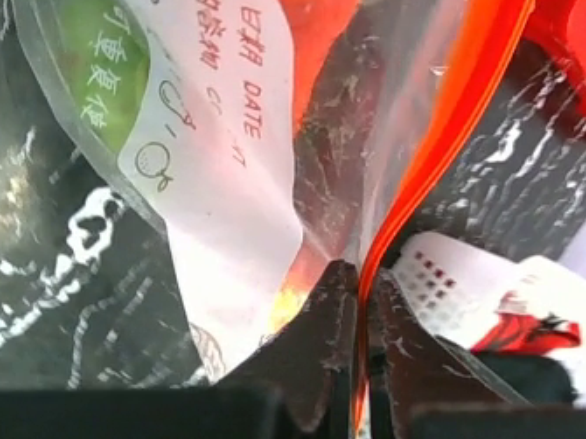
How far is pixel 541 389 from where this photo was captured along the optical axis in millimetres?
536

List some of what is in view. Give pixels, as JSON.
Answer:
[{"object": "zip-top bag", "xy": [207, 137]}]

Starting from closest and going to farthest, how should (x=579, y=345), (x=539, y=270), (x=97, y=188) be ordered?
(x=97, y=188) → (x=539, y=270) → (x=579, y=345)

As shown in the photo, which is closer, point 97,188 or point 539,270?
point 97,188

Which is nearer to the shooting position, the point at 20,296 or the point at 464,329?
the point at 20,296

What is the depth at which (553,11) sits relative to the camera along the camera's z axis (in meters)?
0.377

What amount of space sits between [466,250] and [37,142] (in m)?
0.307

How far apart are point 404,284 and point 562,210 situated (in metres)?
0.270

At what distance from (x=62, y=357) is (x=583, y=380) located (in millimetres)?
560

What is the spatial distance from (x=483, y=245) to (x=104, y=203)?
39.0cm

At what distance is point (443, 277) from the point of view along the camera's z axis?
1.622ft

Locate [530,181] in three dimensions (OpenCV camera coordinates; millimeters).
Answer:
(223, -36, 617)

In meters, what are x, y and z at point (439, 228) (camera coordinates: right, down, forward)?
(0.123, 0.007, 0.563)

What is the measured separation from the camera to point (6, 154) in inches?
12.21

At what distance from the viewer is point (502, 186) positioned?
58.8cm

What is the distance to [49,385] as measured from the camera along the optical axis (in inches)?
15.80

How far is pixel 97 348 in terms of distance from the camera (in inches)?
16.06

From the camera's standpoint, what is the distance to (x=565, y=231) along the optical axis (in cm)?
73.6
